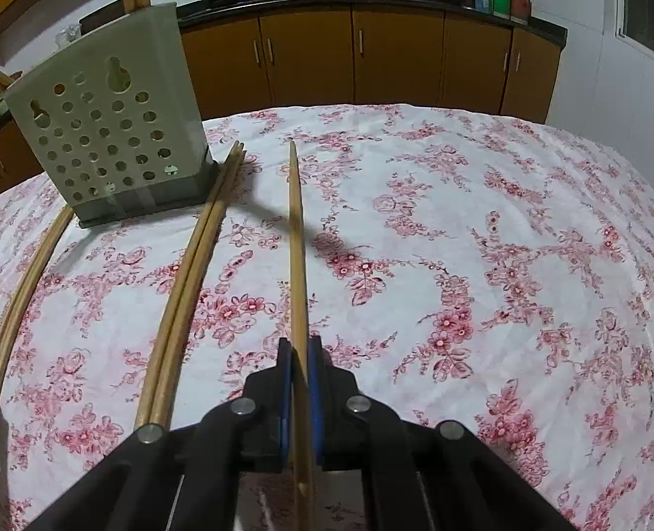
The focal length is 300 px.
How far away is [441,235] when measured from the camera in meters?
0.178

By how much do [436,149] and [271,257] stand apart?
0.611ft

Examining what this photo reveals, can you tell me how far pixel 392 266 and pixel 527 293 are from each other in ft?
0.276

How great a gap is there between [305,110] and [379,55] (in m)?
1.106

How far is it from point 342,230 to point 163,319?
11.3 cm

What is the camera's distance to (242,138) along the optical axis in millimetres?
265

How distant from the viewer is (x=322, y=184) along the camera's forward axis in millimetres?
212

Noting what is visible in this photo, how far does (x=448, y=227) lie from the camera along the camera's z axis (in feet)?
0.601

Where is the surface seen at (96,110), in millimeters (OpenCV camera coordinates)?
(-140, -99, 128)

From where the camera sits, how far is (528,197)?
20.8 centimetres

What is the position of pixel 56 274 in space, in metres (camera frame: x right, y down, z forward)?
(-0.206, 0.005, 0.163)

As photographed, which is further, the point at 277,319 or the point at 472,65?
the point at 472,65

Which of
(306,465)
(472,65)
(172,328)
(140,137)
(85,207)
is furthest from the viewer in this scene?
(472,65)

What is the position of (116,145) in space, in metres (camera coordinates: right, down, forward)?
(-0.137, -0.081, 0.153)

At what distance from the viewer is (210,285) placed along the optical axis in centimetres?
15.5

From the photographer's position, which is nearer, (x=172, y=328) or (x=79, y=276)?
(x=172, y=328)

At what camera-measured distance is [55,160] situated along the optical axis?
14.4 centimetres

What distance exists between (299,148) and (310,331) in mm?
170

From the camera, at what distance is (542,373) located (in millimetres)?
116

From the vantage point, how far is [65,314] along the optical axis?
14.1cm

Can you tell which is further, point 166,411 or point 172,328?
point 172,328

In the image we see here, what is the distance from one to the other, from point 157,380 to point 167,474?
7.8cm

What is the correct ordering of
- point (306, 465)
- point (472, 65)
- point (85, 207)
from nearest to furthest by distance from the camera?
point (306, 465) → point (85, 207) → point (472, 65)
